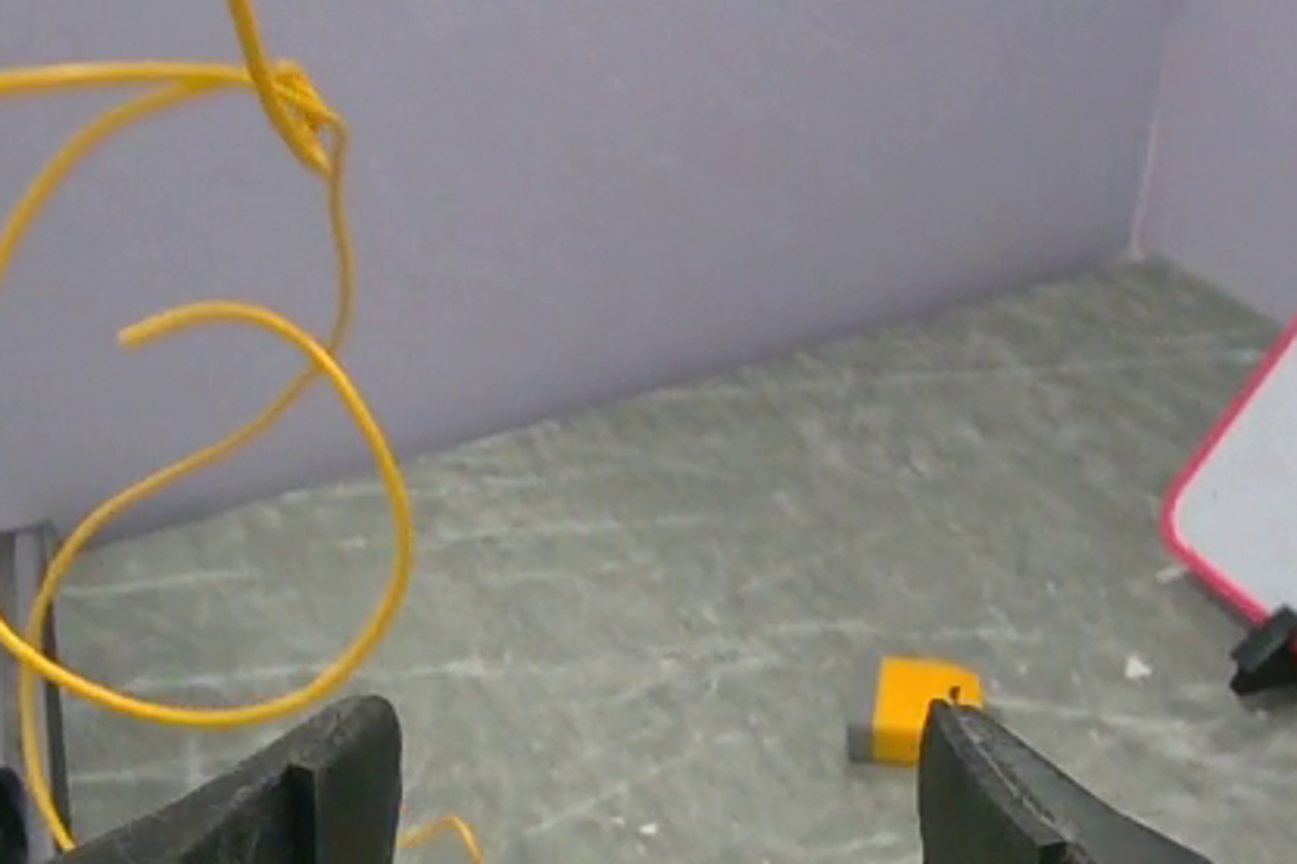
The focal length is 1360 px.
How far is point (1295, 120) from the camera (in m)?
0.78
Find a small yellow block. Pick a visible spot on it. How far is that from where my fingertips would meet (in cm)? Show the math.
Where the fingertips would meet: pixel (654, 738), depth ≈ 14.9 cm
Small yellow block: pixel (890, 715), depth ≈ 53.6 cm
Ahead = object depth - fingertip depth = 53.6 - 14.9 = 38.7 cm
Right of the fingertips ≈ 7.8 cm
Down from the fingertips ≈ 4.0 cm
Straight-line distance = √(ahead² + right² + down²) = √(38.7² + 7.8² + 4.0²) = 39.7 cm
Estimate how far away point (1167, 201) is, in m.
0.89
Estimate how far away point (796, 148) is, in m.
0.78
